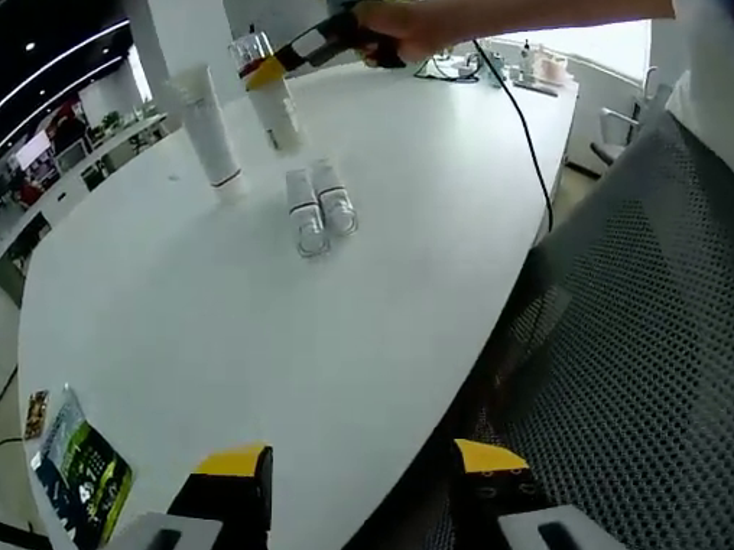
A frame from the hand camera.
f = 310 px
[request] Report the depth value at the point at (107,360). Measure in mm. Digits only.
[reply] 207
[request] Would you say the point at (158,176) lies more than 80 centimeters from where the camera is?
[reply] nope
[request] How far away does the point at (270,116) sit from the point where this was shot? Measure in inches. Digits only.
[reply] 11.7
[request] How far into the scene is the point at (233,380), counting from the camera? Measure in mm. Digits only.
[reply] 186
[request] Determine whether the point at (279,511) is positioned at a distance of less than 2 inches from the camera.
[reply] nope
